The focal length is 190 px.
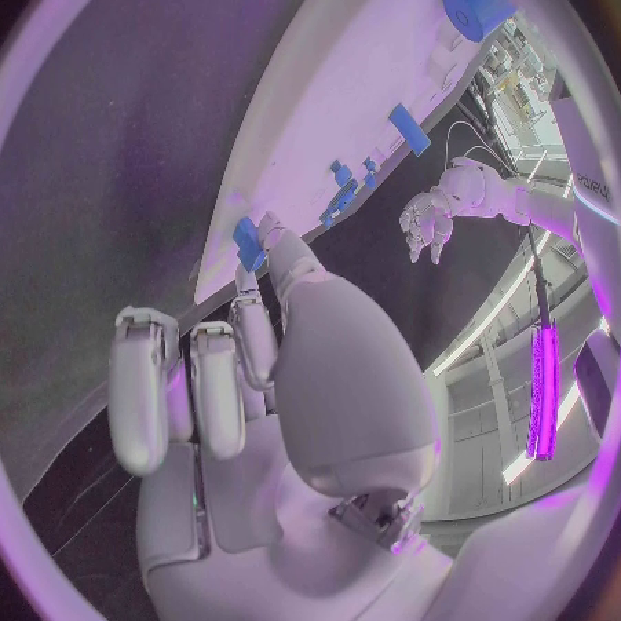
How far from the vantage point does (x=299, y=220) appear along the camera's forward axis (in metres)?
0.220

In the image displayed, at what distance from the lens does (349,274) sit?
3.118 feet

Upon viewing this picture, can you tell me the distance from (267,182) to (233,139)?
0.023m

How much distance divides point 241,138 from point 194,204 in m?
0.034

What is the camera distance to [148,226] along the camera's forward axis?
56 mm

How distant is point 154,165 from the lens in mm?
41

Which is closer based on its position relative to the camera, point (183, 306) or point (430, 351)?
point (183, 306)

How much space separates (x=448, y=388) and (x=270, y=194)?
333.6cm

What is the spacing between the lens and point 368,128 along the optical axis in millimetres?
109

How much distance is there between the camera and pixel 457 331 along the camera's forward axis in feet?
3.688

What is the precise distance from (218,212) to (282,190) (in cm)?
3.9

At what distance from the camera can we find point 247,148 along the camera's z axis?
2.49 inches

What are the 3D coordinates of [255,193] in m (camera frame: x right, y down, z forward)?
(-0.025, -0.044, 0.077)

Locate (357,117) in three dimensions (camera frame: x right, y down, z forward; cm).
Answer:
(2.9, -8.9, 8.4)

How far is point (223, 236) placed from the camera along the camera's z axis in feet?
0.359

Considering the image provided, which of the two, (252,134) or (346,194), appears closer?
(252,134)

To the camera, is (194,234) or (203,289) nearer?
(194,234)

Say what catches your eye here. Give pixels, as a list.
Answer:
- small blue block [248,241]
